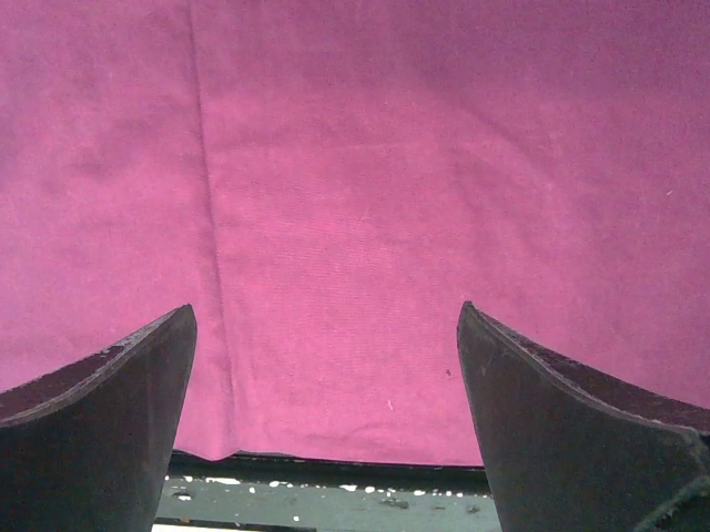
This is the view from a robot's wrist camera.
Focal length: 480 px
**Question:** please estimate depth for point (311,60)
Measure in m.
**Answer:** about 0.240 m

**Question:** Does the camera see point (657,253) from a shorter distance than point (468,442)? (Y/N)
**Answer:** Y

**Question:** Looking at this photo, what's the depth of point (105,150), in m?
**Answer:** about 0.260 m

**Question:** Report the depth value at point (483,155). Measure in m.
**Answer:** about 0.250 m

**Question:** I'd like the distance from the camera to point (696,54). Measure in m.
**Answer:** about 0.229 m

